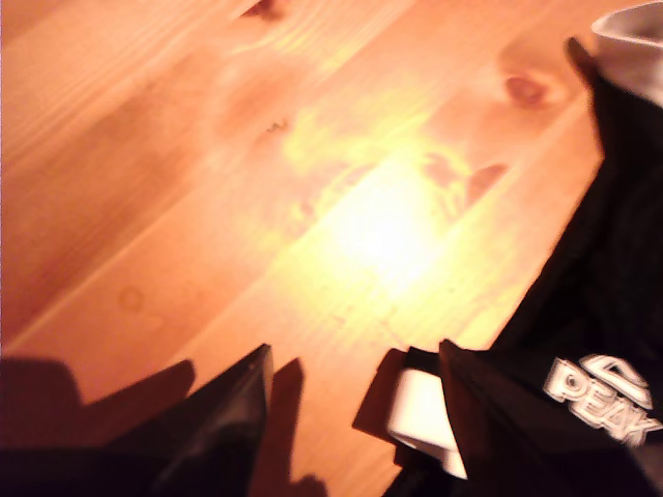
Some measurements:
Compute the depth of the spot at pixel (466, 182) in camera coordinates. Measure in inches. Approx. 9.2 inches.
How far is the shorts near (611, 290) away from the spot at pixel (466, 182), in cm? Approx. 8.6 centimeters.
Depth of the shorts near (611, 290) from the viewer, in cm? Approx. 22.5 centimeters.
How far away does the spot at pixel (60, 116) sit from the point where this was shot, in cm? Approx. 19.7 centimeters.
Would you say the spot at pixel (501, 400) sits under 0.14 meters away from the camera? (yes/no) Yes.
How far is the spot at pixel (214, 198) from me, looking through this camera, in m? Approx. 0.207 meters.
